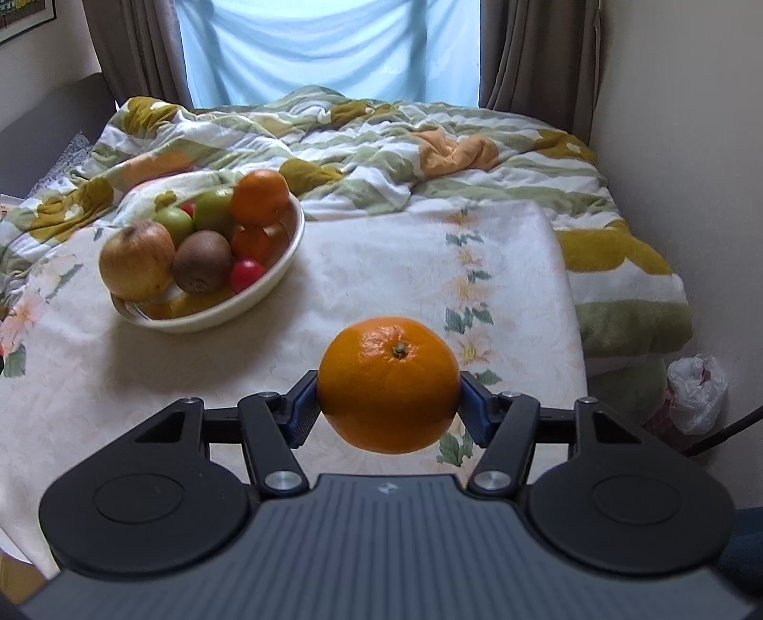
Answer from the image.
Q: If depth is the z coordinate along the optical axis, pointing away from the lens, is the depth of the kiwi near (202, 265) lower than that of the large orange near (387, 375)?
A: No.
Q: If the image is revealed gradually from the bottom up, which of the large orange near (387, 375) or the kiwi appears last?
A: The kiwi.
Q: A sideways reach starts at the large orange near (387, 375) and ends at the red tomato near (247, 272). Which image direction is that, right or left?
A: Left.
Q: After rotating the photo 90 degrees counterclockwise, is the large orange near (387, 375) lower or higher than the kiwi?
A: Higher.
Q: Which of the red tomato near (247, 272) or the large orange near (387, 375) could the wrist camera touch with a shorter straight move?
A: The large orange.
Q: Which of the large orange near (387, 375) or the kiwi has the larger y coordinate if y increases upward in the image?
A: The kiwi.
